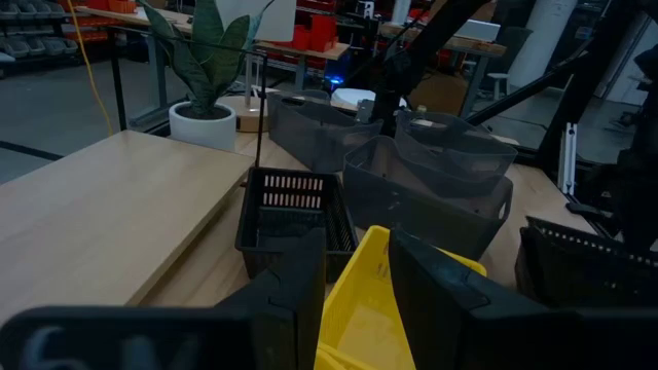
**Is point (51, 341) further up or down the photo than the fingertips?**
Down.

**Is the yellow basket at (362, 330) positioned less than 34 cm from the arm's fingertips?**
Yes.

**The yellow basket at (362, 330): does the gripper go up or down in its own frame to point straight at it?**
Down.

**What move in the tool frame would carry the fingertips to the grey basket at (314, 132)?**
Left 4.0 cm; down 4.1 cm; forward 43.4 cm.

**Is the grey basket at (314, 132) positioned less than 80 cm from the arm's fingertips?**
Yes.

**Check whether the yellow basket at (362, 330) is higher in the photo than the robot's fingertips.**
No.

